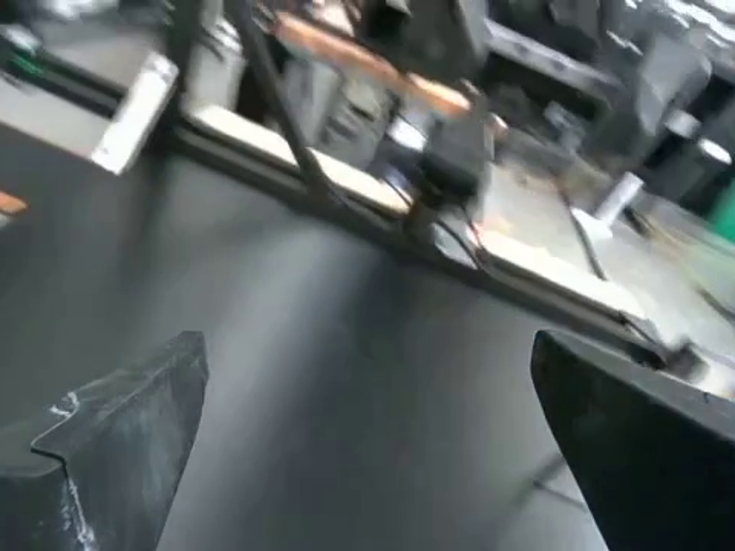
distance camera to the surface at x=562, y=417 = 9.8 centimeters
the surface at x=273, y=156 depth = 68.5 centimeters
estimated 3D distance, the surface at x=290, y=346 to the surface at x=391, y=283 = 18.8 centimeters
nearer of the surface at x=538, y=481 and the surface at x=247, y=221 = the surface at x=538, y=481
estimated 3D distance, the surface at x=273, y=156 to the surface at x=247, y=221 = 14.4 centimeters
greater camera distance (the surface at x=14, y=23, the surface at x=290, y=346) = the surface at x=14, y=23
